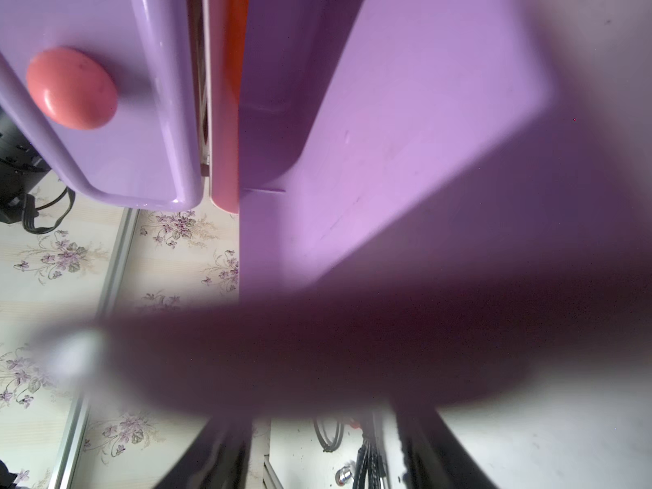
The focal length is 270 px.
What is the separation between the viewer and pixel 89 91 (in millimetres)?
90

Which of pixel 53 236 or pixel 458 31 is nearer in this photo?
pixel 458 31

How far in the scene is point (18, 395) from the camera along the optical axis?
53.7 cm

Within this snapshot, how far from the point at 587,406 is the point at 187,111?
0.620ft

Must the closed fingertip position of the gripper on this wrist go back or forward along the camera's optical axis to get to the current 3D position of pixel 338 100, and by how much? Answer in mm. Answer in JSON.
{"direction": "forward", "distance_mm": 42}

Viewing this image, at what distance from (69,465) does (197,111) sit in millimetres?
738

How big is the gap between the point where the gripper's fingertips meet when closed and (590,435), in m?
0.099

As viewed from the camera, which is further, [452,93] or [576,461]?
[576,461]

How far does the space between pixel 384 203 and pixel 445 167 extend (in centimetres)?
2.7

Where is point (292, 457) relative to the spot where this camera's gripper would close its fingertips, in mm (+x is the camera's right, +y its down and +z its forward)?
(-51, 263, 338)

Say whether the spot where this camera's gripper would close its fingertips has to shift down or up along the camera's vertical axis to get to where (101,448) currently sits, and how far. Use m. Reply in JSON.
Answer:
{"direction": "down", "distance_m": 0.341}

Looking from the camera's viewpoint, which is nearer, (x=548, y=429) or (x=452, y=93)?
(x=452, y=93)

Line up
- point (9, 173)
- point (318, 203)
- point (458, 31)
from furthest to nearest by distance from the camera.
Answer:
point (9, 173) → point (318, 203) → point (458, 31)

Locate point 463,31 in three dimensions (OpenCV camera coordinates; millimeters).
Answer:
(33, -48, 67)

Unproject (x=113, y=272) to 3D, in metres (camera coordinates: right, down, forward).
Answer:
(-0.500, 0.061, 0.632)

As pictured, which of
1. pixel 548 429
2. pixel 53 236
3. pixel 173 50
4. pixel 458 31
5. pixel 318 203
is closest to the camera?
pixel 458 31

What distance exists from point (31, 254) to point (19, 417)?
12.45 inches

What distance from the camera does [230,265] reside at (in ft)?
2.502

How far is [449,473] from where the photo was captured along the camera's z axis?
0.061 m

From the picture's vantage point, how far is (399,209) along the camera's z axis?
0.090 m

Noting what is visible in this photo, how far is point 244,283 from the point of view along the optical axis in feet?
0.616

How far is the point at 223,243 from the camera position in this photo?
77.4cm

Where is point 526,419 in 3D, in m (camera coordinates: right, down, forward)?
(0.087, 0.071, 0.122)

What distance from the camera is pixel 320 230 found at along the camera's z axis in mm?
158

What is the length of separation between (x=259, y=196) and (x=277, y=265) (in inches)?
2.05

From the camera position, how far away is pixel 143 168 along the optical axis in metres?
0.144

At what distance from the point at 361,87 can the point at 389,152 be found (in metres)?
0.038
